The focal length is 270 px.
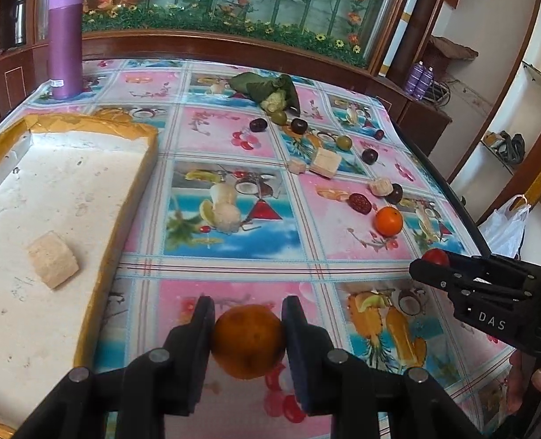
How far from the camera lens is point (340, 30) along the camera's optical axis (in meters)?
1.165

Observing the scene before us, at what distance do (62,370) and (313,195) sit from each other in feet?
0.966

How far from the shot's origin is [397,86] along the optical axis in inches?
53.45

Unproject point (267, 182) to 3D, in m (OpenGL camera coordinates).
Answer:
(-0.003, 0.041, -0.302)

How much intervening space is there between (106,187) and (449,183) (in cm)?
148.5

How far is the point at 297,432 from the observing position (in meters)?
0.136

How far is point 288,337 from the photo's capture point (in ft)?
0.313

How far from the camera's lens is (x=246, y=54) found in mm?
1115

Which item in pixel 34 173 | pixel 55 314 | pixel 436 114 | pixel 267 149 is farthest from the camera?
pixel 436 114

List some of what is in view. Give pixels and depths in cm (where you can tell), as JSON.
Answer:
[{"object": "pale chunk", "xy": [53, 259], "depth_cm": 13.8}, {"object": "white tray", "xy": [7, 238]}, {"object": "purple flask", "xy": [65, 39], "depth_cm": 27.2}]

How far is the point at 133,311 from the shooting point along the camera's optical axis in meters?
0.164

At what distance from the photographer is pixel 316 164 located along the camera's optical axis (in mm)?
329

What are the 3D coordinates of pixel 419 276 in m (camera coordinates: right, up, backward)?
(0.126, -0.046, -0.201)

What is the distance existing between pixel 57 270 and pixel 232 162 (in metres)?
0.222

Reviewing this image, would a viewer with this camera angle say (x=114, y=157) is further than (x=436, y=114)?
No

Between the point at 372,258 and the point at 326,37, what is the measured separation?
1.365 m

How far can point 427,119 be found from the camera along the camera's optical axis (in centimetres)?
135.4

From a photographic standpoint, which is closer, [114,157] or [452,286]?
[452,286]
